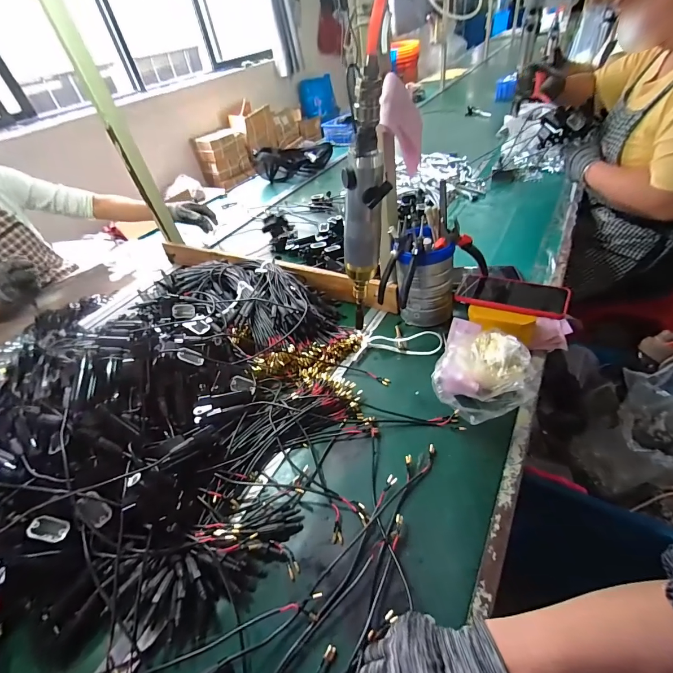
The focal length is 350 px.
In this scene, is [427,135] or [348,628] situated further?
[427,135]

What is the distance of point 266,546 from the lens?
1.336 ft

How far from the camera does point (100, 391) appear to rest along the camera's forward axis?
1.550 ft

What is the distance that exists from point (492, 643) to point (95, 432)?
0.472 metres

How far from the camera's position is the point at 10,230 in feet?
3.240

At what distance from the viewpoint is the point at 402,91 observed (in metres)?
0.464

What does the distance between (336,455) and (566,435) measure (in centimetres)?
54.4

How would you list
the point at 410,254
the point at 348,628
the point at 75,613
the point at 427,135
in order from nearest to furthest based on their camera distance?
the point at 348,628 < the point at 75,613 < the point at 410,254 < the point at 427,135

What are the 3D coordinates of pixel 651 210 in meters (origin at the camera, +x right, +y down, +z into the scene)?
(0.692, -0.277, 0.767)

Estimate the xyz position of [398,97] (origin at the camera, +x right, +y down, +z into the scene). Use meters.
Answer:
(0.083, -0.315, 0.462)

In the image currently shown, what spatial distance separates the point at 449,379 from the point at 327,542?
274 mm

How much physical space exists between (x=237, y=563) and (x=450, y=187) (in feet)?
3.625

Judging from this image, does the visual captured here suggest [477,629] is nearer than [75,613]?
Yes

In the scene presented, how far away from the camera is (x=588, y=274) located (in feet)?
3.367

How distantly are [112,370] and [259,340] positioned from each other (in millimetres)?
227

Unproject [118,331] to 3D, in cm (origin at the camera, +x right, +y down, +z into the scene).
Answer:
(-38.2, -0.9, 61.3)

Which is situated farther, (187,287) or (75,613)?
(187,287)

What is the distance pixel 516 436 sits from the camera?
0.476 m

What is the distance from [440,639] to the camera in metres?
0.278

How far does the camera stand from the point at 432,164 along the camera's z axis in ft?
3.877

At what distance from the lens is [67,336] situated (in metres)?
0.785

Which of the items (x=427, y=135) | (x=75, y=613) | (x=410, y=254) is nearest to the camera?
(x=75, y=613)

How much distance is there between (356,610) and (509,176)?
4.251 ft
